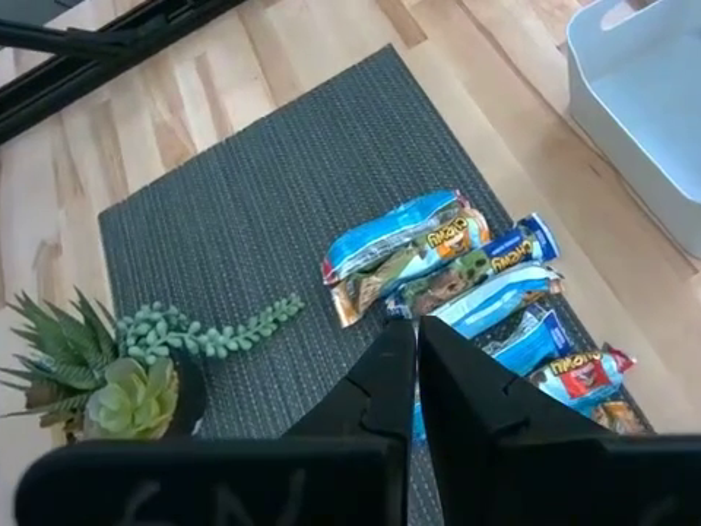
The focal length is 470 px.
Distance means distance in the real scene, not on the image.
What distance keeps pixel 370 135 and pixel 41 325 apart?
0.303 m

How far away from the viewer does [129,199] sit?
0.516 metres

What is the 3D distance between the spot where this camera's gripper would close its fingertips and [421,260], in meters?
0.254

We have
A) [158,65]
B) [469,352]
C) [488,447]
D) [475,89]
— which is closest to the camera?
[488,447]

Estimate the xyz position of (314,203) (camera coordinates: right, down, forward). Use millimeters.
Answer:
(-32, -54, 437)

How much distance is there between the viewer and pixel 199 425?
37.9 cm

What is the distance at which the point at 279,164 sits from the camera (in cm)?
46.8

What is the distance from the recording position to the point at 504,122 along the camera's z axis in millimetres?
406

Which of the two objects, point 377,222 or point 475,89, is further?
point 475,89

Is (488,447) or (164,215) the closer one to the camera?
(488,447)

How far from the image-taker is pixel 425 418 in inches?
3.78

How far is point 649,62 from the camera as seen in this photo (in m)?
0.377

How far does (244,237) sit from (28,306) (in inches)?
6.92

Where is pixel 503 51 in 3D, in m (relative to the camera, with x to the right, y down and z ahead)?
(0.143, -0.197, 0.433)

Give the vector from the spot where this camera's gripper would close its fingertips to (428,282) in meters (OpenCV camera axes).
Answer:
(0.042, -0.003, 0.244)

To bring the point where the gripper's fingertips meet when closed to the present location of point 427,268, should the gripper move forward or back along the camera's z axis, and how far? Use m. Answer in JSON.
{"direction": "forward", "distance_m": 0.248}

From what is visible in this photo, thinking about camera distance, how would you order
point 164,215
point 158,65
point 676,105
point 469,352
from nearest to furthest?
1. point 469,352
2. point 676,105
3. point 164,215
4. point 158,65

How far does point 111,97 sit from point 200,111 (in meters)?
0.145

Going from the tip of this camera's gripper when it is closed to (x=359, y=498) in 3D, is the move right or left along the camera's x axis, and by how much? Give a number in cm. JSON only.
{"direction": "left", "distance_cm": 1.6}

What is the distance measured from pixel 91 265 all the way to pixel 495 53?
1.480ft

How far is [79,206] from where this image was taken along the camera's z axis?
53.7cm

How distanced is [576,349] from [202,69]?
1.623 ft

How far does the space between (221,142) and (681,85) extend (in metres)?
0.425

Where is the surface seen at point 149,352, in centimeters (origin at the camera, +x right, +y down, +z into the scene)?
(-14.6, 6.6, 35.6)

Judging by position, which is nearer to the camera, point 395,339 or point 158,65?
point 395,339

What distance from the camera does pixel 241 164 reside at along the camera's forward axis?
0.484 m

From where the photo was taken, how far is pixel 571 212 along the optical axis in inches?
14.07
